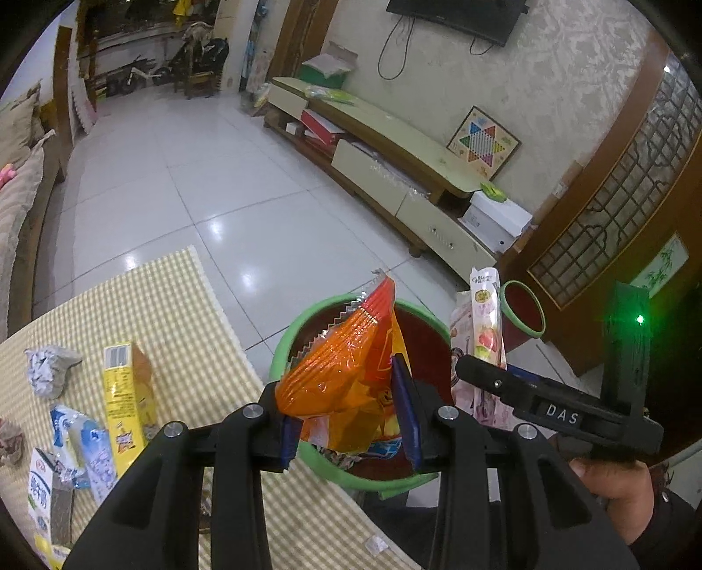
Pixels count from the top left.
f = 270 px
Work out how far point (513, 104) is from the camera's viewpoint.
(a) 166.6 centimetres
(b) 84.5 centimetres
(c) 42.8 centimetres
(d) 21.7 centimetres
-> (b) 84.5 centimetres
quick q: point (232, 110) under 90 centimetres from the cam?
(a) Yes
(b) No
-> (b) No
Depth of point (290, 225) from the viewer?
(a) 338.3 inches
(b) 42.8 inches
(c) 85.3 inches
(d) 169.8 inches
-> (b) 42.8 inches
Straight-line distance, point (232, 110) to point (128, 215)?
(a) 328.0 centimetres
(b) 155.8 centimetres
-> (b) 155.8 centimetres
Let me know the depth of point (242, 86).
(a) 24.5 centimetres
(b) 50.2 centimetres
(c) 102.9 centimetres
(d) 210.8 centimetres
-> (d) 210.8 centimetres
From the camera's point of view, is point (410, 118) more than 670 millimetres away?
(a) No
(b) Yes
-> (b) Yes
